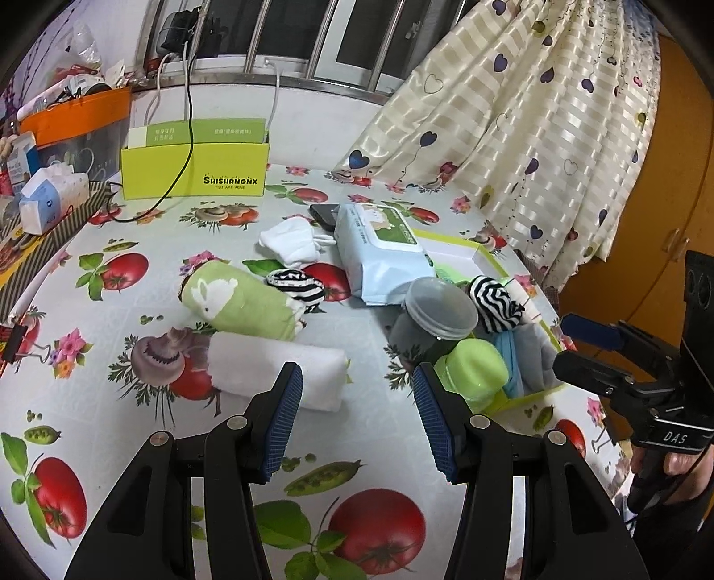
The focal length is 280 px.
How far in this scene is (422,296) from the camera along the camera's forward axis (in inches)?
9.24

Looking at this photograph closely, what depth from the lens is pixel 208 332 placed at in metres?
0.216

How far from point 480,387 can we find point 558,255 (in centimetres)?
93.4

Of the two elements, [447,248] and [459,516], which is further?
[447,248]

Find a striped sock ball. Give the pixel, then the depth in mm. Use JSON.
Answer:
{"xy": [296, 285], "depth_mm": 237}

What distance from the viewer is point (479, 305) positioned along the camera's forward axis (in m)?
0.277

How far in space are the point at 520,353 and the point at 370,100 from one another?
1.911 feet

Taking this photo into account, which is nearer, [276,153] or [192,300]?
[192,300]

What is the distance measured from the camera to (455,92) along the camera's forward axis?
431mm

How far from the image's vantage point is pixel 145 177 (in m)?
0.325

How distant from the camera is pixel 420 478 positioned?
0.170 m

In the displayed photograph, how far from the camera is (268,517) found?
126mm

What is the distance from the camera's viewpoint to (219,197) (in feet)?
1.319

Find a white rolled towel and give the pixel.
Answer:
(277, 370)

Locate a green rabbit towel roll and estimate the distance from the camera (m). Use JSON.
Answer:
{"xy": [241, 299], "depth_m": 0.216}

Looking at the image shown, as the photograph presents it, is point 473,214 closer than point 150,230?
No

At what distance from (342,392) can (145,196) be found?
456mm

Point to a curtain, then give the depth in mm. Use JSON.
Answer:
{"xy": [513, 134], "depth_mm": 549}

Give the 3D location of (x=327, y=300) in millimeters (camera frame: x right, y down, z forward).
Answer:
(-29, 1, 287)

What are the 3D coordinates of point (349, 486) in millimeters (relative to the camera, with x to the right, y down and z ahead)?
(-4, 127, 156)

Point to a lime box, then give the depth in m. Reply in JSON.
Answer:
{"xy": [192, 174], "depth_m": 0.360}

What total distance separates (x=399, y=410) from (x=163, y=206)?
0.440m
